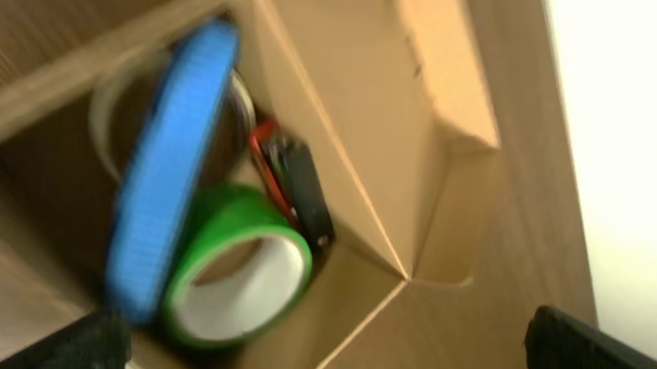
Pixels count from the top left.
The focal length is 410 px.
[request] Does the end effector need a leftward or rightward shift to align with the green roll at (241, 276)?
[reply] left
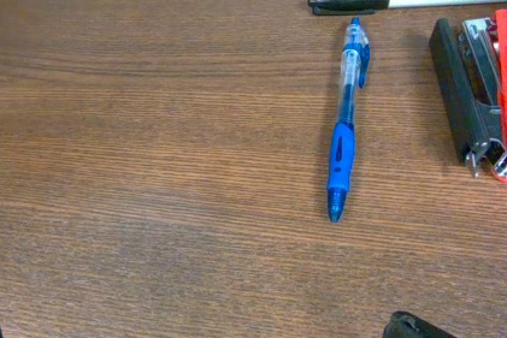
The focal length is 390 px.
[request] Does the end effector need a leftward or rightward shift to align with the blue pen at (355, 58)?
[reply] right
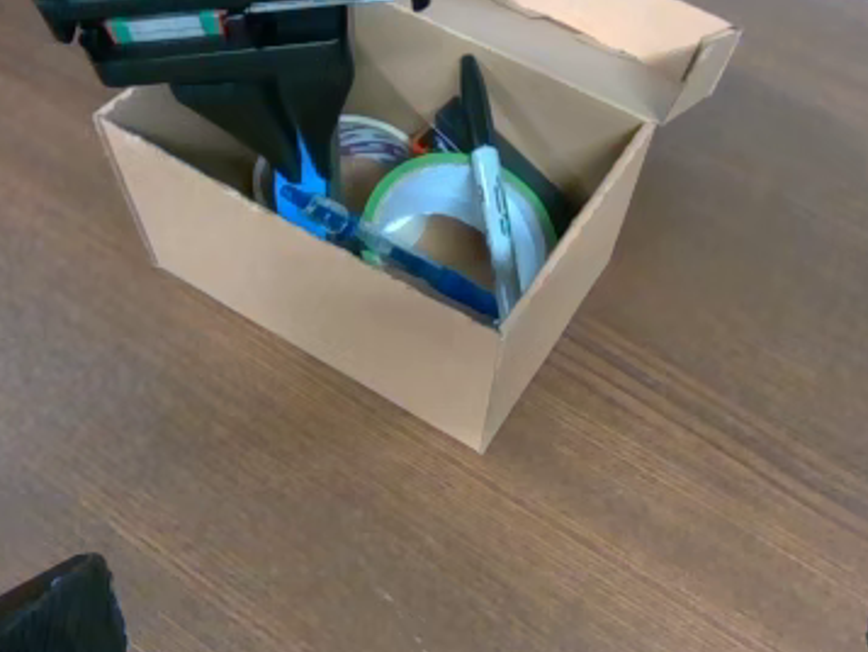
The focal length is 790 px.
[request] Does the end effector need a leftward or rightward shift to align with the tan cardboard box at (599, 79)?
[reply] right
